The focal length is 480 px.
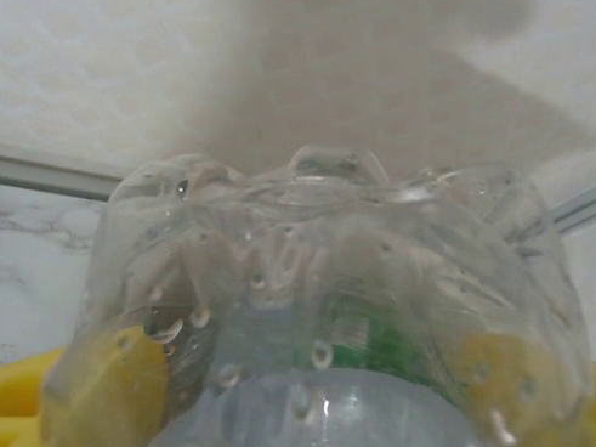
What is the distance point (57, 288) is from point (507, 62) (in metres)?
0.467

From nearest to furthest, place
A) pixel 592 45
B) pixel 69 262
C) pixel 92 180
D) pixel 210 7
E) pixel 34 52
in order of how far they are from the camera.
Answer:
pixel 210 7 → pixel 34 52 → pixel 592 45 → pixel 69 262 → pixel 92 180

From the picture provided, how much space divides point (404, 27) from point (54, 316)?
0.399 metres

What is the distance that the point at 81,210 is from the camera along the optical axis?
0.496 m

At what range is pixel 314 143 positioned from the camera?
51.5cm

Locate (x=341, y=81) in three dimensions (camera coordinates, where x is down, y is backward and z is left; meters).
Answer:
(-0.129, -0.428, -0.040)

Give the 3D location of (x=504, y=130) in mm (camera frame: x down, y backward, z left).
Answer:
(-103, -518, -230)

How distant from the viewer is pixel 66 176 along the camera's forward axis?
50.9cm

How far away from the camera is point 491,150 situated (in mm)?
553

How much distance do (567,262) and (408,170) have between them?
0.334 metres

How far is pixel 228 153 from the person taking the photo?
0.520 m

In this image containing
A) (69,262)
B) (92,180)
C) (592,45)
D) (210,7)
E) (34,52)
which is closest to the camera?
(210,7)

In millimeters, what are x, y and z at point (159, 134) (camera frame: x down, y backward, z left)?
(-90, -479, 139)

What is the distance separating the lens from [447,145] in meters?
0.537

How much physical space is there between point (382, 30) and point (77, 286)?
36.4 centimetres

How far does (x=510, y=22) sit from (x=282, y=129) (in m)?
0.229

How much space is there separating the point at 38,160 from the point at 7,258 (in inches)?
4.46

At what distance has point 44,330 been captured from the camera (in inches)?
17.04

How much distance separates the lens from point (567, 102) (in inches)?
18.97

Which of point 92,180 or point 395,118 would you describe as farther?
point 92,180

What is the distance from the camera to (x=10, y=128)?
452 millimetres

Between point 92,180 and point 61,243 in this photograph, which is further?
point 92,180

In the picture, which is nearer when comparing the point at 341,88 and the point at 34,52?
the point at 34,52
